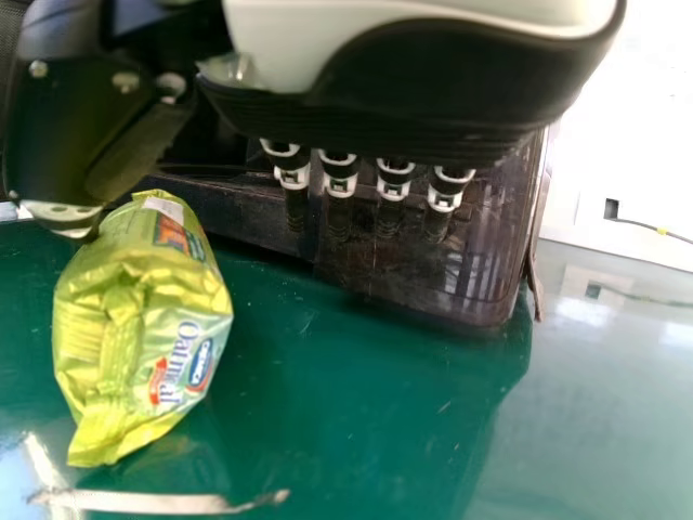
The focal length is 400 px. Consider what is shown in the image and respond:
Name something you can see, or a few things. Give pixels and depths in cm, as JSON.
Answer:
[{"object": "packet", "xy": [146, 313], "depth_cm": 9.5}]

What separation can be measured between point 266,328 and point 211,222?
0.146m

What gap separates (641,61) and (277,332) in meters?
0.743

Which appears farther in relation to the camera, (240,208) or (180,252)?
(240,208)

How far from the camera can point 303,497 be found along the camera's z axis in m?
0.089

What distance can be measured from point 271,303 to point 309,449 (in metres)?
0.108

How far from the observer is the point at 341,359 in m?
0.162

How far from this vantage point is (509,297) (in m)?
0.182

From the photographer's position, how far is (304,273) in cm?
25.9

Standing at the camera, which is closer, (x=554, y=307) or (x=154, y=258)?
(x=154, y=258)

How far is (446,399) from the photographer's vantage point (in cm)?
14.1

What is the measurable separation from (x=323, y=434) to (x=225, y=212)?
0.689 ft

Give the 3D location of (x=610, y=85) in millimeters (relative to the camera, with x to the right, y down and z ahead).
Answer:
(441, -265, 587)

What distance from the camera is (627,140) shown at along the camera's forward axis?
0.585 m

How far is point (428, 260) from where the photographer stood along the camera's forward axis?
18.9 centimetres

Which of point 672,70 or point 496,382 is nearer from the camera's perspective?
point 496,382

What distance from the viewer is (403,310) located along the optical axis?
0.723ft

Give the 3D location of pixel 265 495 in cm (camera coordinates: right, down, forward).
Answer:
(-2.5, 6.8, 8.8)
